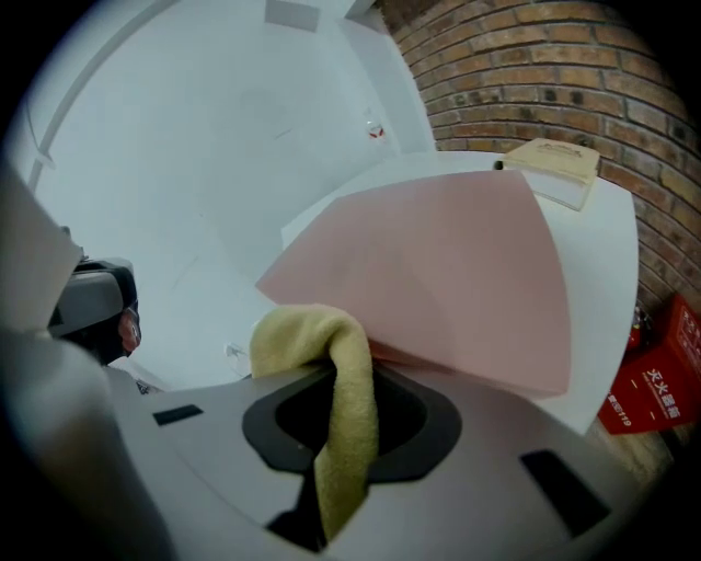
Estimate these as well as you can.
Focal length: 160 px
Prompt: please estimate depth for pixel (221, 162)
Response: The depth is 474 mm.

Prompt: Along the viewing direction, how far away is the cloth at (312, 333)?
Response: I'd estimate 93 mm.

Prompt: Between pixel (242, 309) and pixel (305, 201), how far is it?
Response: Around 674 mm, point to point.

